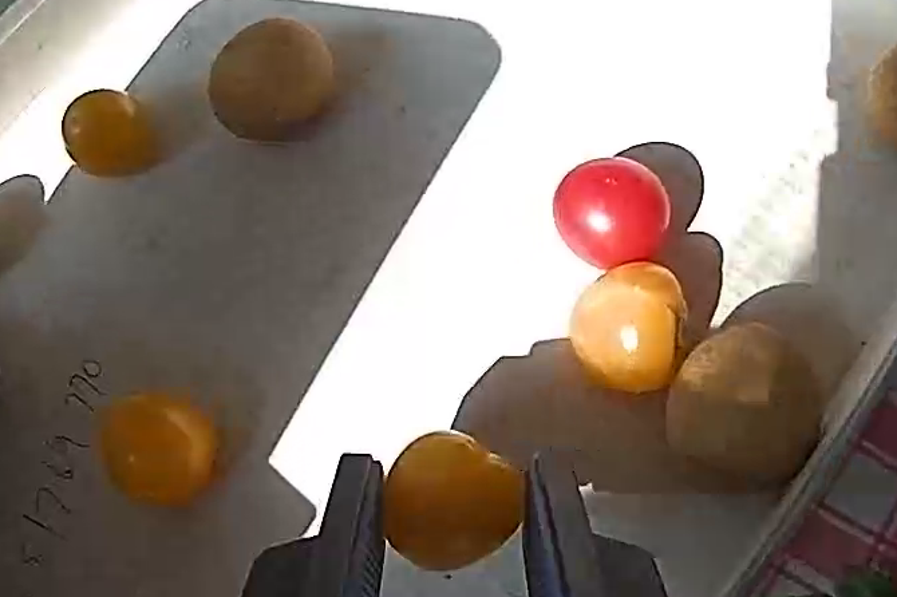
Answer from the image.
Between the pale round fruit located at 271,80 and the red cherry tomato located at 605,208, the one that lies farther from the camera is the pale round fruit.
For the pale round fruit located at 271,80, the width is 2.8 cm.
